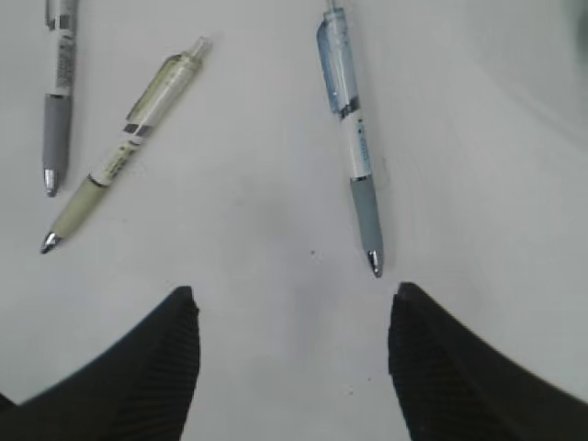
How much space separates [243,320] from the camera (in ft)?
0.86

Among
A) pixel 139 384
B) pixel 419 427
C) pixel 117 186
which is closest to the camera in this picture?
pixel 139 384

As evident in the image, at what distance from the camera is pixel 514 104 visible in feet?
0.75

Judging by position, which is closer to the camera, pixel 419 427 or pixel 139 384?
pixel 139 384

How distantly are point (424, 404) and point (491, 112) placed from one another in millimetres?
178

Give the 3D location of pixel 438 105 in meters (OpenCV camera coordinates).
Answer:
(0.073, -0.050, 0.233)

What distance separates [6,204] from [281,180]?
16.1 cm

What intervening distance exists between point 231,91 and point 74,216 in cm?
11.1

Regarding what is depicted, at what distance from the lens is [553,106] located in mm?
228

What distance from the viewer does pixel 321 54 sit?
23.0 cm

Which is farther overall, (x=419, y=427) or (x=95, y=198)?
(x=95, y=198)

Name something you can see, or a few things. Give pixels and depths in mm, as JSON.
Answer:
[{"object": "blue pen", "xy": [351, 146], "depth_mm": 232}]

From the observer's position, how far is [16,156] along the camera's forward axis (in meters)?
0.26

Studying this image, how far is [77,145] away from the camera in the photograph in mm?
253

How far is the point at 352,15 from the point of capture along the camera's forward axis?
230mm

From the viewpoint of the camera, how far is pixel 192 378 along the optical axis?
11.1 cm

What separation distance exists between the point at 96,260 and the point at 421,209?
0.611 ft

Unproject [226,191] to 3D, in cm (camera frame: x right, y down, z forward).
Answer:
(-3.8, -0.7, 25.0)
